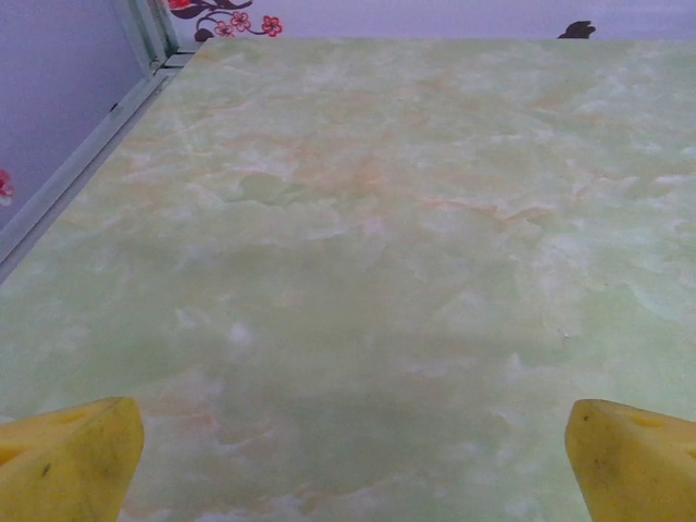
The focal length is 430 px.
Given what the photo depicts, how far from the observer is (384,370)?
0.173 meters

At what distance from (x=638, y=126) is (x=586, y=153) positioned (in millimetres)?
50

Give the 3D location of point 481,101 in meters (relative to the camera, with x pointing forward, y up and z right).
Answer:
(0.303, 0.113, 0.095)

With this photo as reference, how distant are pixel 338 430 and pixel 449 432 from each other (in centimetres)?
4.1

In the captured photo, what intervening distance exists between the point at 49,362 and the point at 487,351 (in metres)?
0.188

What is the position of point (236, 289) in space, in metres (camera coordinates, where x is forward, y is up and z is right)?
(0.205, -0.014, -0.053)

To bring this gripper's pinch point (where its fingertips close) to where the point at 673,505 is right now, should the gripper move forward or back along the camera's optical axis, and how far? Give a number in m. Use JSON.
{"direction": "back", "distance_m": 0.030}

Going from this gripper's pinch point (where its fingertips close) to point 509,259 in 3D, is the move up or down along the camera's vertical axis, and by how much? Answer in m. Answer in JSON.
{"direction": "up", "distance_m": 0.030}

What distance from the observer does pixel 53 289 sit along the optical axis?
0.212m

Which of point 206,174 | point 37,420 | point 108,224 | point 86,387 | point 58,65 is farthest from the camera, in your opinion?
point 58,65

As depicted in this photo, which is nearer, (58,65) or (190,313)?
(190,313)

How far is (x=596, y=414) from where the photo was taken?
0.274 ft

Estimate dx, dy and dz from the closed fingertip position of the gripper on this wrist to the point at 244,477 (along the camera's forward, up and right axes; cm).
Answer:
(5.5, -4.7, -3.8)

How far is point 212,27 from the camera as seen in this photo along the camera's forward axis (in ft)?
1.400

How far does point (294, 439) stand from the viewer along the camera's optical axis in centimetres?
15.7

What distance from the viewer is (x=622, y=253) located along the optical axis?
0.205 metres

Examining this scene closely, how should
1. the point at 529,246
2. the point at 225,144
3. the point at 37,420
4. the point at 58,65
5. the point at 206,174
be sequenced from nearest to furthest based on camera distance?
1. the point at 37,420
2. the point at 529,246
3. the point at 206,174
4. the point at 225,144
5. the point at 58,65

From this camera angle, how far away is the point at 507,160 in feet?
0.845

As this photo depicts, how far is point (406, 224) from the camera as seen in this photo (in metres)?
0.227

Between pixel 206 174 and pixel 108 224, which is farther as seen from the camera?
pixel 206 174

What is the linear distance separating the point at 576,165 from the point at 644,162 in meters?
0.039

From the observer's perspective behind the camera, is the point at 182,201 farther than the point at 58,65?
No

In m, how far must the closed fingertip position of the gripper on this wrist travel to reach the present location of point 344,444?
0.071

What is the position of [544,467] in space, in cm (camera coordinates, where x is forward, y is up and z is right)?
(14.6, -7.1, 6.8)

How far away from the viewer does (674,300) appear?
0.611ft

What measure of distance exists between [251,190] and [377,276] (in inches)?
3.87

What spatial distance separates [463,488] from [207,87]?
329mm
